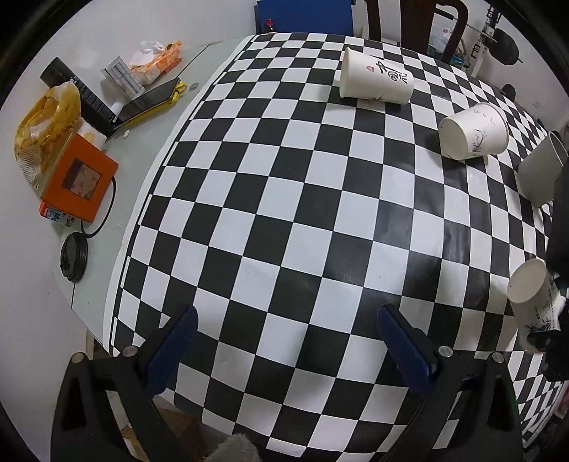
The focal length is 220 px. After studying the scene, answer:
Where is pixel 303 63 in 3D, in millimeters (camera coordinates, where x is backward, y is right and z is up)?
(-273, 28, 293)

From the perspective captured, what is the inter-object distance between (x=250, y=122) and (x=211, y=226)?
14.5 cm

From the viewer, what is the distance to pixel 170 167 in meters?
0.252

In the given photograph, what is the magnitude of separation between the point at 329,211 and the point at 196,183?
0.156 metres

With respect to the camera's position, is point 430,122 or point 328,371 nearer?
point 328,371

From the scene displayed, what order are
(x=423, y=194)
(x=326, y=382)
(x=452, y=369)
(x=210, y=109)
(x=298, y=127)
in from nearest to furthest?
(x=452, y=369), (x=326, y=382), (x=423, y=194), (x=298, y=127), (x=210, y=109)

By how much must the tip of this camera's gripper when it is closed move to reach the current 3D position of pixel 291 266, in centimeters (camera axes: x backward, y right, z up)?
(-6.7, 0.4, 1.2)

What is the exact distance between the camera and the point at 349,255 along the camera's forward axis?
192mm

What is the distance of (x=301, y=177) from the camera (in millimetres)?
218

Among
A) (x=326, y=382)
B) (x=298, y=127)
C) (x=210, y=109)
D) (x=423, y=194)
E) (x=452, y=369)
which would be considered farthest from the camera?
(x=210, y=109)

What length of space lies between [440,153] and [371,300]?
19.7 centimetres

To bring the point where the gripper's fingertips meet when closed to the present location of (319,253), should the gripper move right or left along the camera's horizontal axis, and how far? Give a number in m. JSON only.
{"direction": "right", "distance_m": 0.030}

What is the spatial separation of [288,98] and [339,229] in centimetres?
19.6

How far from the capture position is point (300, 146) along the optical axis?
228 mm

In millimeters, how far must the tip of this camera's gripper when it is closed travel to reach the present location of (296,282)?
63

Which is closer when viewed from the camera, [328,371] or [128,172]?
[328,371]

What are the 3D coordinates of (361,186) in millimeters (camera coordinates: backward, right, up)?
(-206, 75, 55)

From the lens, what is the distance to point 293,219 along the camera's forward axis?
20.8 cm

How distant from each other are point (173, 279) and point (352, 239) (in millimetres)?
190

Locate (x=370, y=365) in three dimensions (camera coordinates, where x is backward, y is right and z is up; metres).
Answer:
(-0.163, 0.076, -0.112)

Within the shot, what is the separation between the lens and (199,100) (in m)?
0.284

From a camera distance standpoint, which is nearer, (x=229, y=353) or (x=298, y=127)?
(x=229, y=353)

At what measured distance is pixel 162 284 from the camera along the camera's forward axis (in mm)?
212

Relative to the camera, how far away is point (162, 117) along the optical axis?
0.963 ft

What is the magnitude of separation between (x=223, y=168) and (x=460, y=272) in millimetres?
283

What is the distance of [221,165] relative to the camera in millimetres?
238

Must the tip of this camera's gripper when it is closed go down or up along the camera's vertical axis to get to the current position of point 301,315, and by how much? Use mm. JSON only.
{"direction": "down", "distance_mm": 31}
